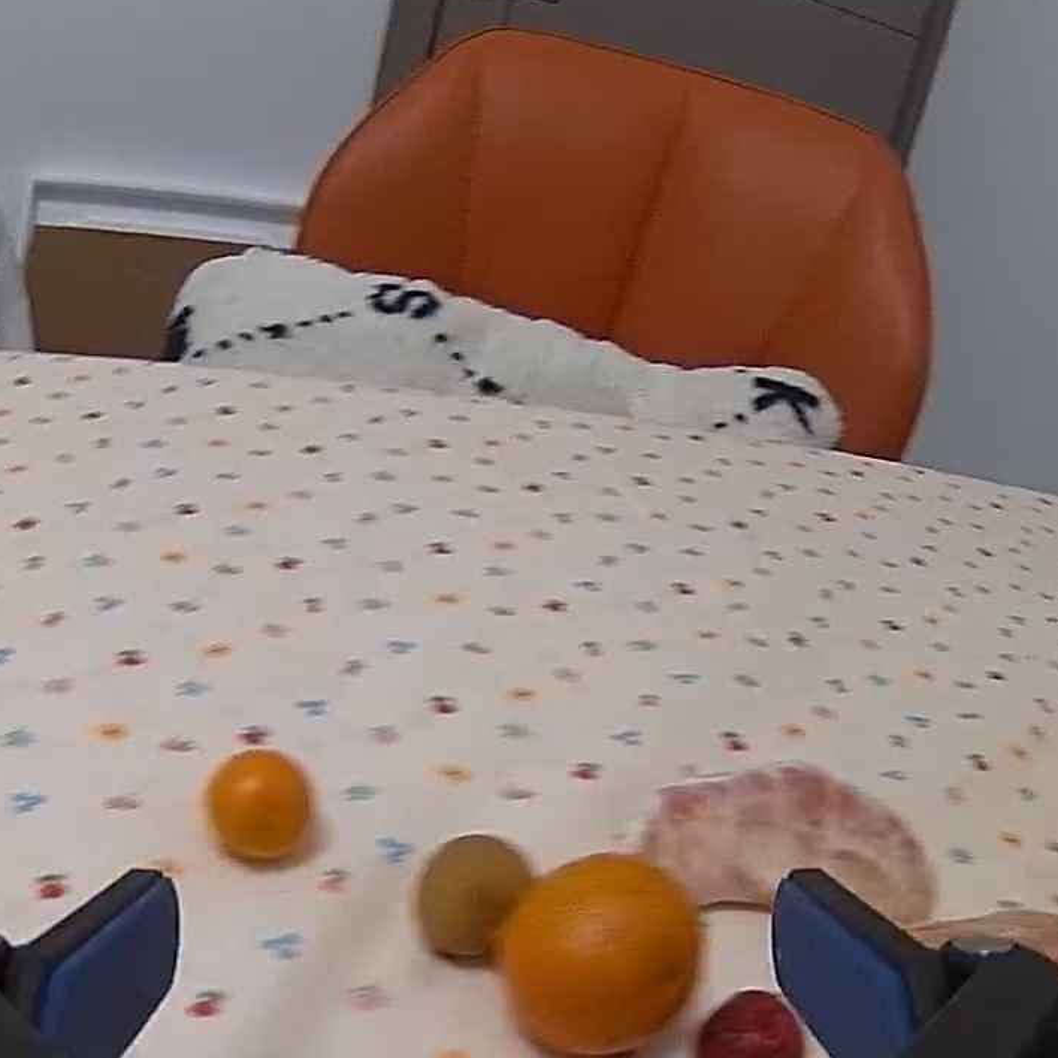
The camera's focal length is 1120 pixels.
To start with the rightmost of the two items in the image, which should the arm pick up, the small orange at x=257, y=800 or the large orange at x=598, y=948?
=> The large orange.
If I put my fingers on the right side of the large orange at x=598, y=948, from the camera's view, are they between the large orange at x=598, y=948 and the small orange at x=257, y=800?
=> No.
